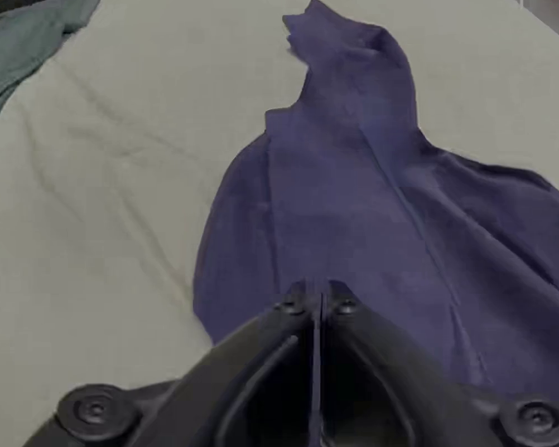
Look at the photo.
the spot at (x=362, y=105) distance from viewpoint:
32cm
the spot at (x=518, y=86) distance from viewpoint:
35cm
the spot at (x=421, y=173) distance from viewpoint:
27cm
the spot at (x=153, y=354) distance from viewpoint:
22cm
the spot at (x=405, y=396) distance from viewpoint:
7cm
